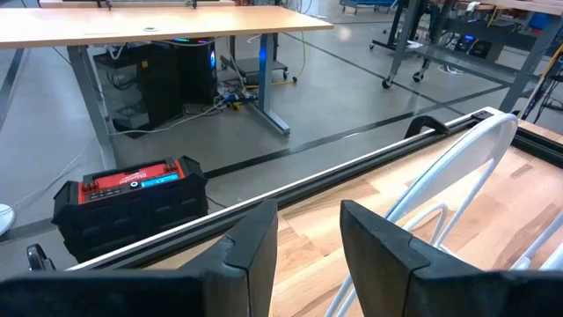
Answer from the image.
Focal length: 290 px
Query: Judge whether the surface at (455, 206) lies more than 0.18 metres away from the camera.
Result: yes
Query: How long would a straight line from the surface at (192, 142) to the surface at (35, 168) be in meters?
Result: approx. 0.92 metres
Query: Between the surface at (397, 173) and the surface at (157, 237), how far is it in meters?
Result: approx. 0.40 metres
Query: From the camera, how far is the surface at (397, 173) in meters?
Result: approx. 0.52 metres
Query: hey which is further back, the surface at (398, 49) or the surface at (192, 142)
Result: the surface at (398, 49)
